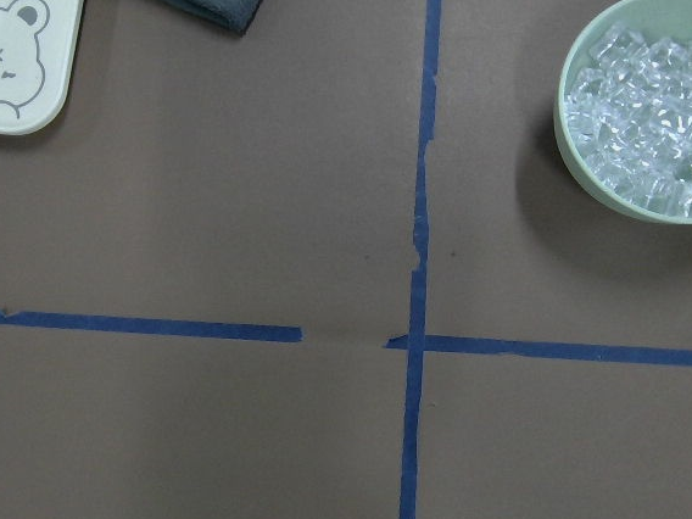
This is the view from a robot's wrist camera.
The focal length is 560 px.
Less than 20 centimeters between the lens and the spot at (269, 44)? (yes/no) -> no
The spot at (436, 249) is how far from the camera, in cm? Leave out the unit. -> 36.1
If I'm looking through this camera, how far away is the spot at (513, 163), in cm? Leave out the unit. -> 36.7
